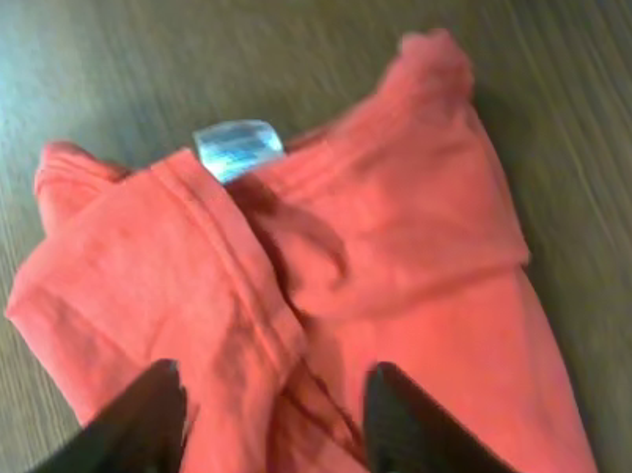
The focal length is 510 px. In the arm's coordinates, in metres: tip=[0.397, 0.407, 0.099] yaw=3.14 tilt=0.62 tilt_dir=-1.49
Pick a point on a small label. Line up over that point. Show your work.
Small label: pixel (239, 145)
Going straight down, the gripper lands at: (286, 349)
Offset right in the picture ≈ -0.018 m
Offset up in the picture ≈ 0.075 m
Picture right, in the arm's axes = (cos(yaw), sin(yaw)) = (cos(3.14), sin(3.14)) = (-1.000, 0.002)
Picture up, in the arm's axes = (-sin(yaw), cos(yaw)) = (-0.002, -1.000)
Move = offset right × picture right + offset up × picture up = -0.018 × (-1.000, 0.002) + 0.075 × (-0.002, -1.000) = (0.018, -0.075) m
Target = tip + move = (0.397, 0.407) + (0.018, -0.075) = (0.415, 0.332) m
Distance to move = √(0.018² + (-0.075)²) = 0.077 m
Lined up already (within 0.02 m)? 0.077 ≥ 0.02, so no
